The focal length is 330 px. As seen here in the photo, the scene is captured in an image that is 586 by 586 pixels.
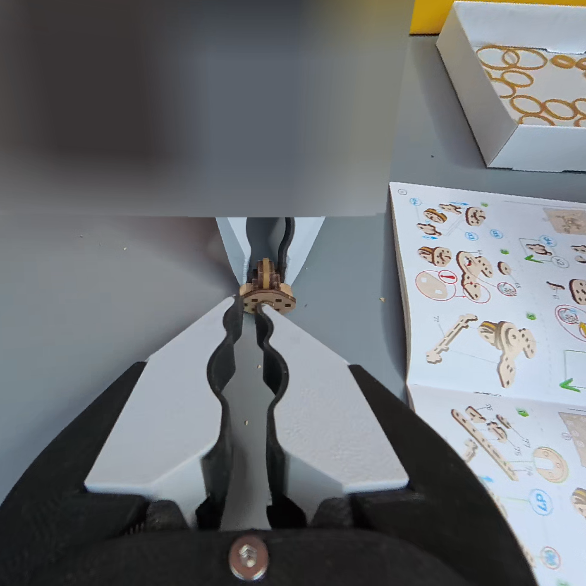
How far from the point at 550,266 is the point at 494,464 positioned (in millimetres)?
131

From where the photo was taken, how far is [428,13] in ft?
1.231

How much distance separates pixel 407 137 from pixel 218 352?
26.7 centimetres

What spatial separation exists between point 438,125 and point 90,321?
307mm

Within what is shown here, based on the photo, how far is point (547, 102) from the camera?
0.341 meters

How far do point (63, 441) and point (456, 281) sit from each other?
0.205 metres

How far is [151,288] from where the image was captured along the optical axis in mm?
189

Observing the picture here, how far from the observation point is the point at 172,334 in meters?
0.175

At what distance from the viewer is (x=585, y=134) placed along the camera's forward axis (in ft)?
0.869

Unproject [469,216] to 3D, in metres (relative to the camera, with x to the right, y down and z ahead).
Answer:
(0.116, -0.049, 0.249)

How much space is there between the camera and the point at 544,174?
287mm

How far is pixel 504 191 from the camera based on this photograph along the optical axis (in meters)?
0.272

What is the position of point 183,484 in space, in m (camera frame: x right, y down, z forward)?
(-0.022, 0.039, 0.061)

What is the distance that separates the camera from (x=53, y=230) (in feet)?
0.664

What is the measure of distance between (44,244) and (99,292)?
0.177 feet

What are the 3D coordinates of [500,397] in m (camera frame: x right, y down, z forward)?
(0.104, 0.056, 0.181)

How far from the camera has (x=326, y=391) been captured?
84 millimetres
